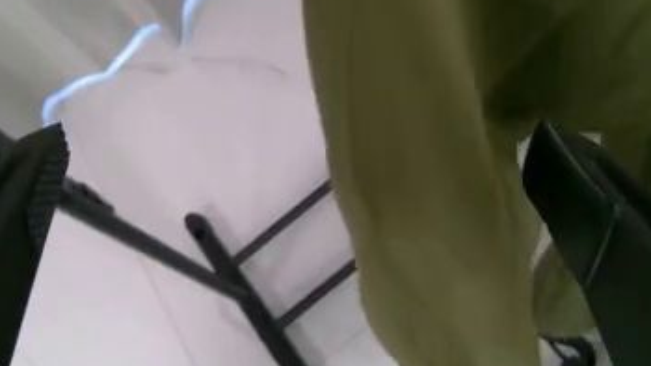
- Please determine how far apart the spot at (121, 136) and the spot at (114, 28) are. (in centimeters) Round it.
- roughly 24cm
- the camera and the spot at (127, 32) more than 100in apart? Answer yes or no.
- no
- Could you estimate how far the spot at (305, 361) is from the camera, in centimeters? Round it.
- roughly 102cm
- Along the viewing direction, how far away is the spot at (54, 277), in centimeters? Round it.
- roughly 118cm
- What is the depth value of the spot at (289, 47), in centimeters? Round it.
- roughly 126cm
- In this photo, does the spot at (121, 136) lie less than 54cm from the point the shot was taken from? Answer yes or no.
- no
